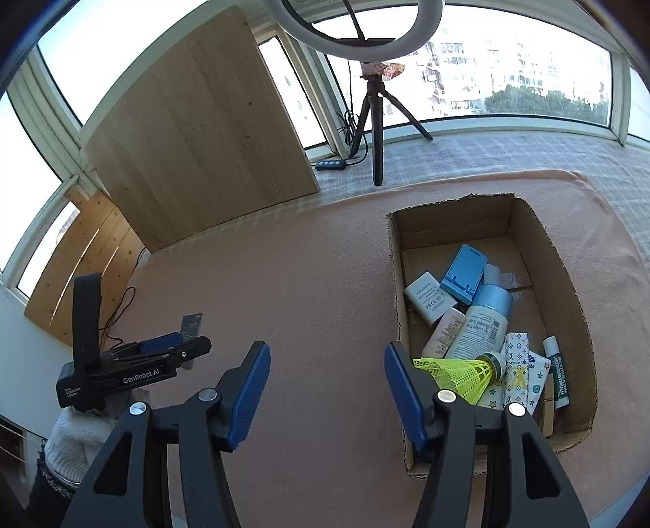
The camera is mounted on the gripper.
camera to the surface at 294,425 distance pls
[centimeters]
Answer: 23.6 cm
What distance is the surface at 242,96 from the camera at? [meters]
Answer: 0.324 m
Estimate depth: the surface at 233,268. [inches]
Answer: 16.5 in
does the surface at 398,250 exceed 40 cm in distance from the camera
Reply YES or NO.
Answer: NO
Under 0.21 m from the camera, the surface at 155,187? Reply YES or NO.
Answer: NO
